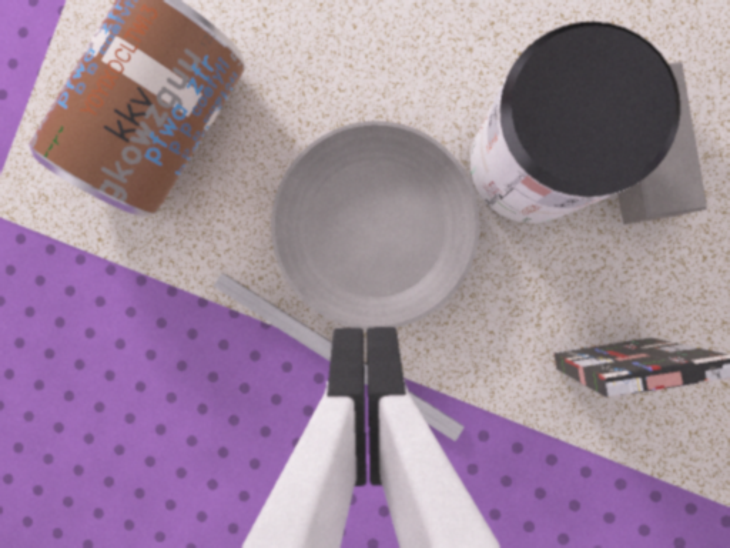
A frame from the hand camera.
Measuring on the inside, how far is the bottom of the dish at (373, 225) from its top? roughly 1.9 cm
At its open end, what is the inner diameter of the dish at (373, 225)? roughly 11.7 cm
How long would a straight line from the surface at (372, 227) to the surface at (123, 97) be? roughly 15.3 cm
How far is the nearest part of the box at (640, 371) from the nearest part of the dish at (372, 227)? roughly 7.1 cm
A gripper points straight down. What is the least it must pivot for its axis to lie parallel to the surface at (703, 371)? roughly 90 degrees
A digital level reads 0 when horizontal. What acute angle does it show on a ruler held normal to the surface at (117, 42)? roughly 79 degrees
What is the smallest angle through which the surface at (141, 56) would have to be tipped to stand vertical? roughly 78 degrees
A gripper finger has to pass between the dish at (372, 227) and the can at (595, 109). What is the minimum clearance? roughly 0.5 cm
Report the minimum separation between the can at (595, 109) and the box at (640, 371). roughly 7.8 cm
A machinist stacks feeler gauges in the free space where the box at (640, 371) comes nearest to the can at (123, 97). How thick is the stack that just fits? roughly 24.2 cm
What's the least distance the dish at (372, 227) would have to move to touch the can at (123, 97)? roughly 5.2 cm
